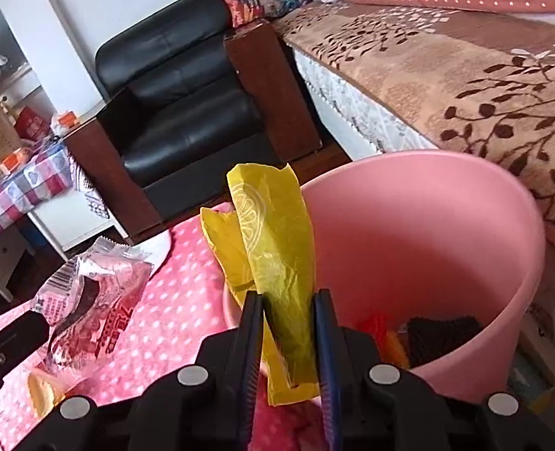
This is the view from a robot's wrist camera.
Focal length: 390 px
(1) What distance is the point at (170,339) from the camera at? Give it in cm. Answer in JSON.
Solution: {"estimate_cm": 31.2}
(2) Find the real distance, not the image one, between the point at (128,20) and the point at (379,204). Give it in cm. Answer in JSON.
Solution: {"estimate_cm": 193.1}
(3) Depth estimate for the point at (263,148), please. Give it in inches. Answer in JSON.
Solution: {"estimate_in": 57.2}
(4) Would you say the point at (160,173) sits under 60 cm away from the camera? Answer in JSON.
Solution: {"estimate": false}
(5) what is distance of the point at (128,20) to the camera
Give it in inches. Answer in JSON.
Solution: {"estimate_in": 67.4}
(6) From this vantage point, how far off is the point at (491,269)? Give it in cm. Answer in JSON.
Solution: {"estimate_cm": 30.4}
